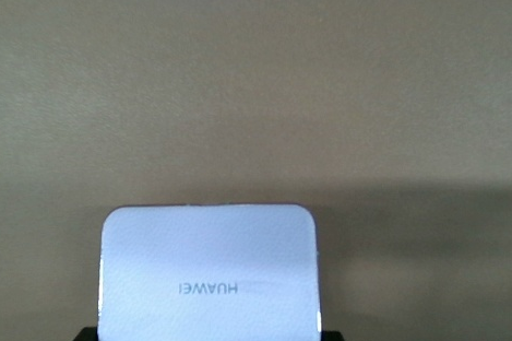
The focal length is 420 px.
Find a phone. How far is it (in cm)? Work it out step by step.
Pixel: (211, 315)
Edges: (98, 328), (320, 328)
Size in the image = 320 - 98 = 222 px
Physical size ≈ 7.3 cm
Distance from the camera = focal length · physical size / size in the image = 420 · 7.3 / 222 = 13.8 cm
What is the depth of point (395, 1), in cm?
16.6
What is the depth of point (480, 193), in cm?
17.1
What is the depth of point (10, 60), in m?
0.170
